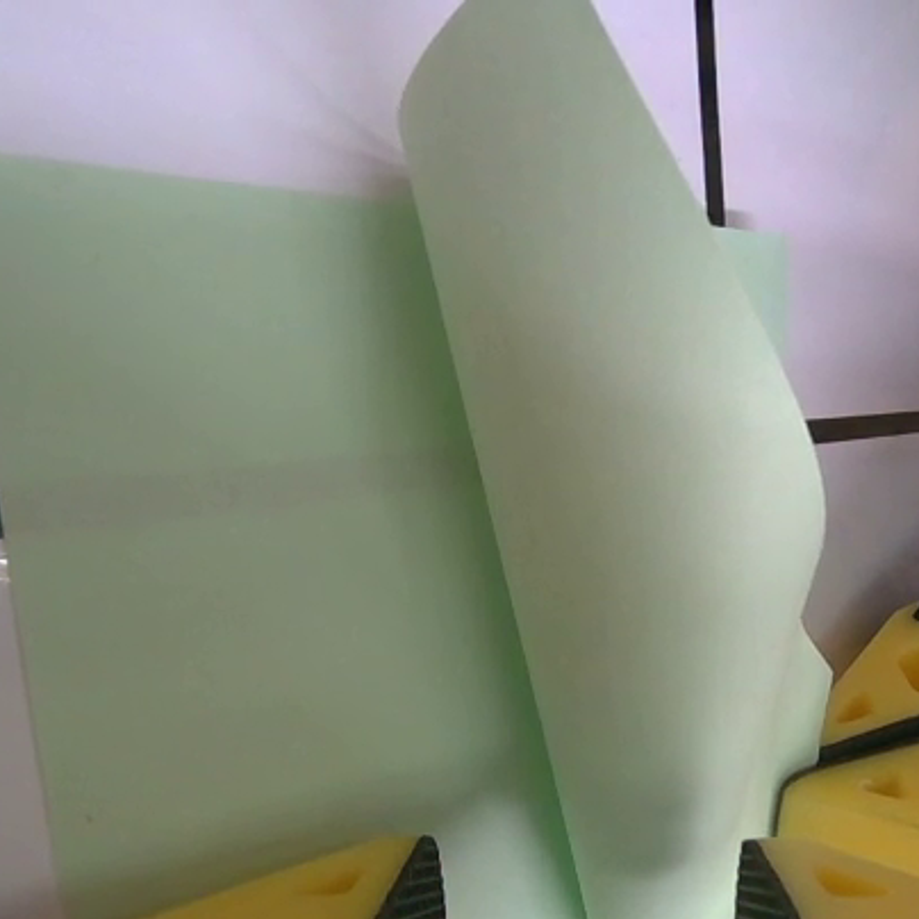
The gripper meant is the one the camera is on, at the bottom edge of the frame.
Input: left or right of the gripper, the paper at 278,672?
Output: Left
Input: Please report the distance between the lens and the paper at 278,672. [centimeters]
Output: Approximately 8.7 cm
